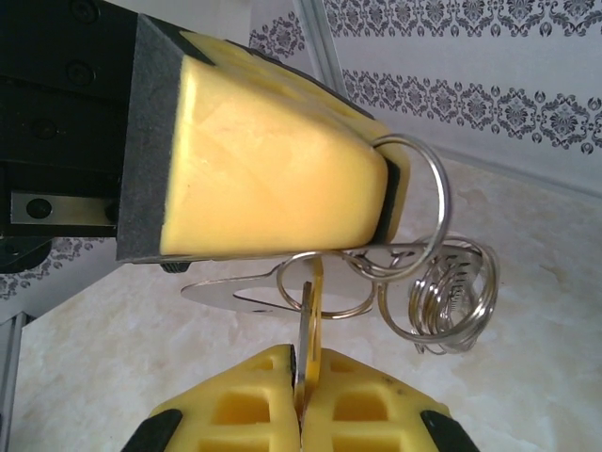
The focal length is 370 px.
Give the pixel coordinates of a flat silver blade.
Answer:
(230, 291)

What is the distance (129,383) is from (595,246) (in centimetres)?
54.8

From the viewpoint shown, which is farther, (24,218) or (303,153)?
(24,218)

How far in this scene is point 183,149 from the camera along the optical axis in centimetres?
6.0

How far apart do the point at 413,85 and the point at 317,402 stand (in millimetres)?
633

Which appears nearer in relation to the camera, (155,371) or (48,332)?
(155,371)

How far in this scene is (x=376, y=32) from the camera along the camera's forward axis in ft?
1.999

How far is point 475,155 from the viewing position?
57.6cm

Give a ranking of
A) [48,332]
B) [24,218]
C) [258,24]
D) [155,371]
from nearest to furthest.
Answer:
1. [24,218]
2. [155,371]
3. [48,332]
4. [258,24]

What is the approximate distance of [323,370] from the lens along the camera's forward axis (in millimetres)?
80

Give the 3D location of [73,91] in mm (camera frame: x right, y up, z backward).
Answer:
(-58, 35, -94)

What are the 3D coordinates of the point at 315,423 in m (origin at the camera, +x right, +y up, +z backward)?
(0.002, -0.032, -0.060)

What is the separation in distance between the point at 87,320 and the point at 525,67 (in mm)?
702

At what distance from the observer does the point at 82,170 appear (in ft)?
0.359

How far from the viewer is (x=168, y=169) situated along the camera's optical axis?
2.52 inches

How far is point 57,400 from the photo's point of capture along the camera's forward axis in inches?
18.35

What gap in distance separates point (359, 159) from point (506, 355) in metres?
0.347

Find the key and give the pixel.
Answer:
[307, 325]

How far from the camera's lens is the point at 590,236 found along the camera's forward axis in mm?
391
